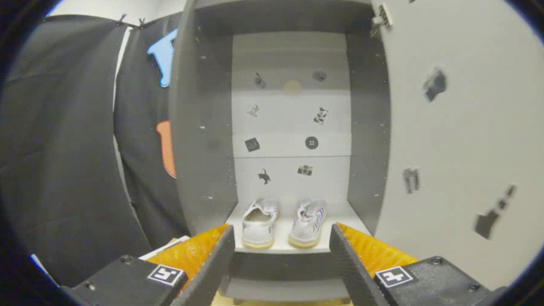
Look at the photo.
Along the viewing direction, how far away is point (163,97) (cm)? Leave out the unit.

80.4

Which is farther away in this picture, point (226,282) or point (404,173)?

point (226,282)

Find the distance between the shoe cabinet at pixel (280,112) and point (226,282). I need it in cm. Leave out the unit.

56.6

what is distance of the shoe cabinet at pixel (280,112) to the camera
I need it in cm. Leave out the unit.

55.9

Estimate depth: point (240,70). I need it in cm. Leave out the unit.

55.0

How far back from the lens is point (287,82) (cm)? Leave out the unit.

54.8

